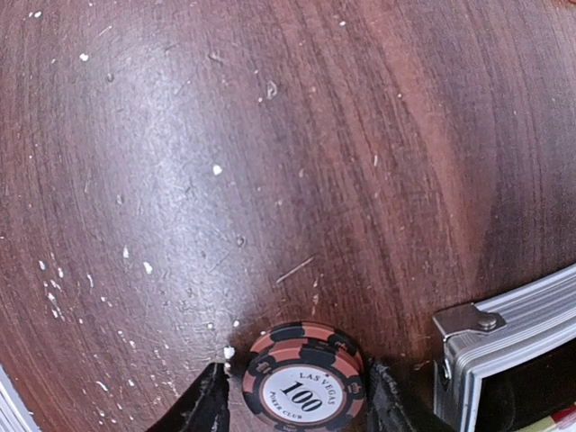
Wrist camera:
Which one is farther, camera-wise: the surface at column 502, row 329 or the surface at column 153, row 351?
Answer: surface at column 153, row 351
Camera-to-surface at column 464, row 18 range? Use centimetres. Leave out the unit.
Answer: 7.2
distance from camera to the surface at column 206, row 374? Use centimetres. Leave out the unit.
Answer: 8.0
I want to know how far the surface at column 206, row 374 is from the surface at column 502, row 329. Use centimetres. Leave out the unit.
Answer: 8.5
